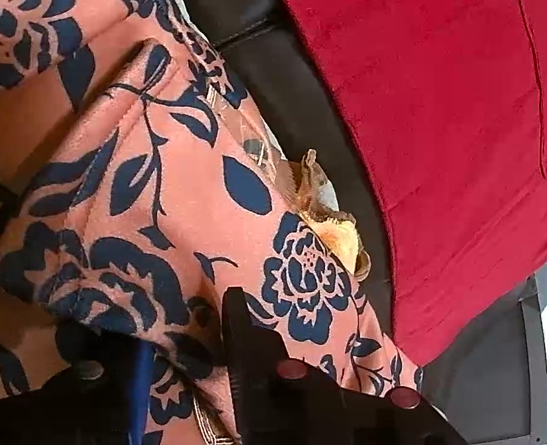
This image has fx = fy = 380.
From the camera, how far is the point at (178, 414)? ~12.6 cm
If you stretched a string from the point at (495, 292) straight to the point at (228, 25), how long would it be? ~63.5 cm
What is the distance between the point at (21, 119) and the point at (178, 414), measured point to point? ~11.6 cm
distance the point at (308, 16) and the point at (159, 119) ~20.3 cm
